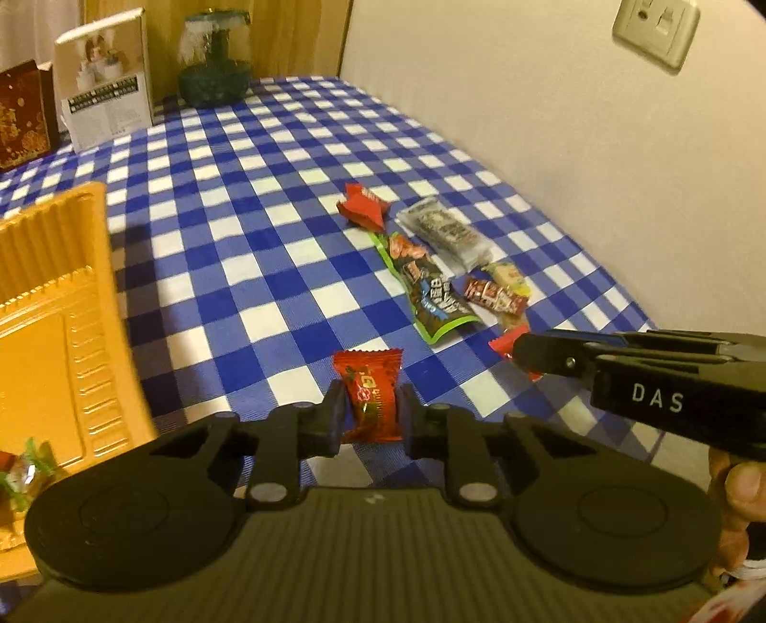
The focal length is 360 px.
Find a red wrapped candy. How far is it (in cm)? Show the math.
Position in the image: (370, 395)
Endpoints: (367, 351), (367, 443)
Apparent size = 443 - 351 = 92 px
Actual size ≈ 4.1 cm
Distance = focal length × actual size / apparent size = 360 × 4.1 / 92 = 16.0 cm
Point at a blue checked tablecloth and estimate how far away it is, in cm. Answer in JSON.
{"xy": [239, 216], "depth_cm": 30.4}
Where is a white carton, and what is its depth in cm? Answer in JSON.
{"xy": [108, 78], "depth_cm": 30.9}
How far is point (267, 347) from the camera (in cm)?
22.3
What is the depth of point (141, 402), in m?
0.12
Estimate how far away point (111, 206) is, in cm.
29.0
